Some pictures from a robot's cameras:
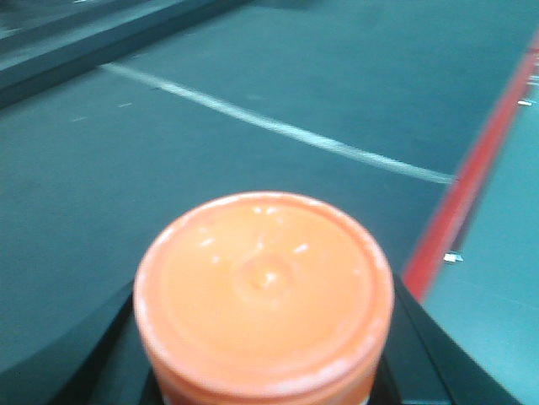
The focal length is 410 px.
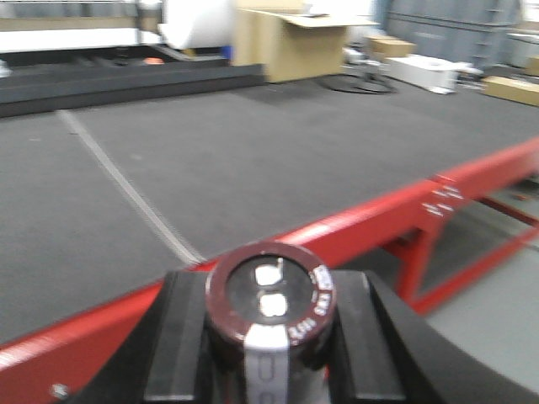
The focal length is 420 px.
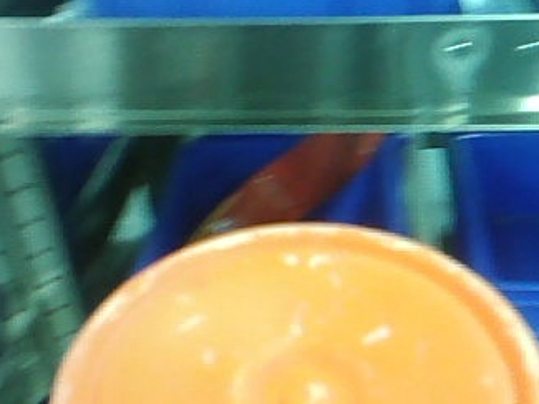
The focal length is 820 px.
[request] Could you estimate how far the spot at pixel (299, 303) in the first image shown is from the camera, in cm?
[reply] 8.6cm from the camera.
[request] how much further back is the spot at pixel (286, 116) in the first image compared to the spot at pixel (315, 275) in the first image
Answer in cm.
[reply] 73.6cm more distance.
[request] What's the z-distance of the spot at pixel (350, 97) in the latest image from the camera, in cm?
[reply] Its depth is about 70.1cm.
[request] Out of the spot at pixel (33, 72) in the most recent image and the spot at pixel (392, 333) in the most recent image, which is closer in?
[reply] That's the spot at pixel (392, 333) in the most recent image.
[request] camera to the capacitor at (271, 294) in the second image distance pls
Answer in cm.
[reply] Maybe 9.1cm.
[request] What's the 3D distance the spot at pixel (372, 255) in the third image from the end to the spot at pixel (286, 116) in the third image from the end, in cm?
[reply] It's about 74.9cm.
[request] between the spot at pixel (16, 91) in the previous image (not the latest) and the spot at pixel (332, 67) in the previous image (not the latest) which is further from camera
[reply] That would be the spot at pixel (332, 67) in the previous image (not the latest).
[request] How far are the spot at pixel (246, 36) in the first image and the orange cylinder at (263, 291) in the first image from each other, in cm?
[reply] About 116.6cm, straight-line.
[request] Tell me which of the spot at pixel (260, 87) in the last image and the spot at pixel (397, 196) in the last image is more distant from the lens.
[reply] The spot at pixel (397, 196) in the last image, I'd say.
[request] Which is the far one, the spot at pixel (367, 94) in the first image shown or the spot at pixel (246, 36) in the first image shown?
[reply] That's the spot at pixel (246, 36) in the first image shown.
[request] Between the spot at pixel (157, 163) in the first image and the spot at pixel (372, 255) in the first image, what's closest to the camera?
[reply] That would be the spot at pixel (372, 255) in the first image.
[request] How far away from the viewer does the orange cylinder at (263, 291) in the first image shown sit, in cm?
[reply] Looks like 8.7cm.
